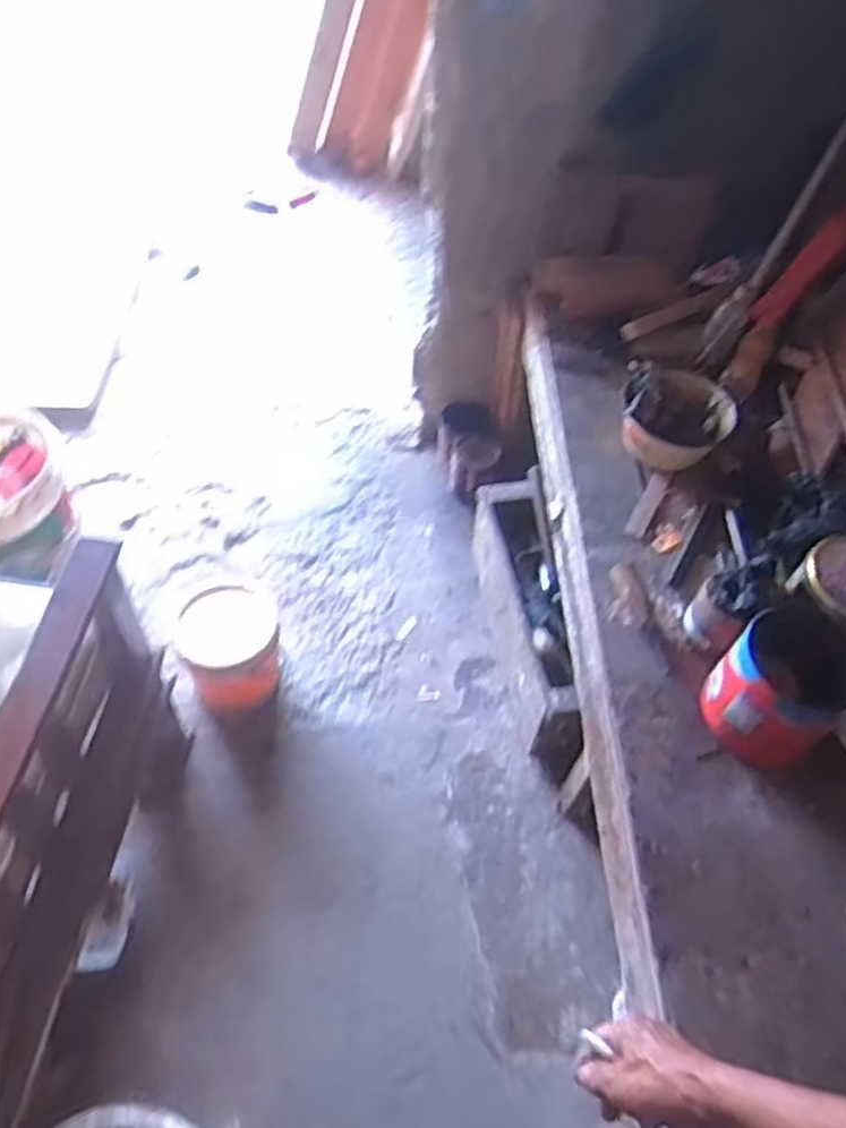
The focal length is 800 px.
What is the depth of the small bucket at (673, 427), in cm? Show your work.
Edge pixels: (621, 419), (738, 419)
Physical size ≈ 19.3 cm
Size in pixels = 738 − 621 = 117 px
Distance from the camera = focal length × physical size ÷ size in pixels = 800 × 19.3 ÷ 117 = 132.0 cm
